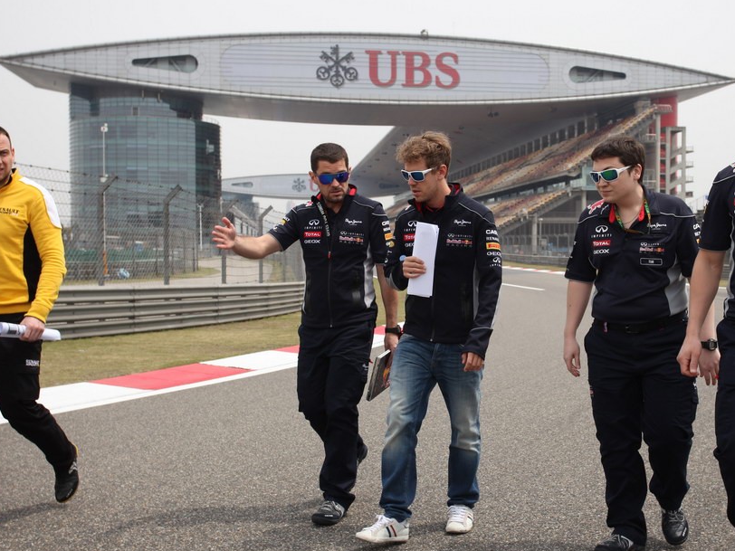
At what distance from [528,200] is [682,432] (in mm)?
60592

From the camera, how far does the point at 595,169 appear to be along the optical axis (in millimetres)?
3586

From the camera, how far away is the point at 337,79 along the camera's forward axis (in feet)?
212

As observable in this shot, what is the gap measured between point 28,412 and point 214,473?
110 centimetres

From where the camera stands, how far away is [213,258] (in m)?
16.0

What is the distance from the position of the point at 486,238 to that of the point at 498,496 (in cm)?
137

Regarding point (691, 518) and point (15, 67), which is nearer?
point (691, 518)

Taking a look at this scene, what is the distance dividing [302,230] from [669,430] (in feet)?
6.65

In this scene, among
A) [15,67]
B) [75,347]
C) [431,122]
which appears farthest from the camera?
[431,122]

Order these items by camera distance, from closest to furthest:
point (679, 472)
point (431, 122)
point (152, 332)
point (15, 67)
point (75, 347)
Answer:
point (679, 472), point (75, 347), point (152, 332), point (15, 67), point (431, 122)

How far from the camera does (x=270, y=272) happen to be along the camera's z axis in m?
18.4

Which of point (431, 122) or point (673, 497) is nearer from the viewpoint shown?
point (673, 497)

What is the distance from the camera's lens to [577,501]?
162 inches

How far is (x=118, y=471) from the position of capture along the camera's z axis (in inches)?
193

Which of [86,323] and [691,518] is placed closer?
[691,518]

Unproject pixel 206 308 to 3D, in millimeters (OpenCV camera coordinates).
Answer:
(-2643, 540, 14176)

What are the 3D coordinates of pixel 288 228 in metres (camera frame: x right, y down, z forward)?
(-0.40, -0.24, 4.33)

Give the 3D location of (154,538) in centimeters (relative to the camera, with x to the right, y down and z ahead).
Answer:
(-92, 114, 372)

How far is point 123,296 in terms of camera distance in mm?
12341

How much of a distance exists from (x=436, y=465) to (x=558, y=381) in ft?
11.4

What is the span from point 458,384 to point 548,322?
11.6 m

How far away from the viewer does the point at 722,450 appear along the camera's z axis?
2934 mm

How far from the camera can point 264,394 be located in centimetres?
756
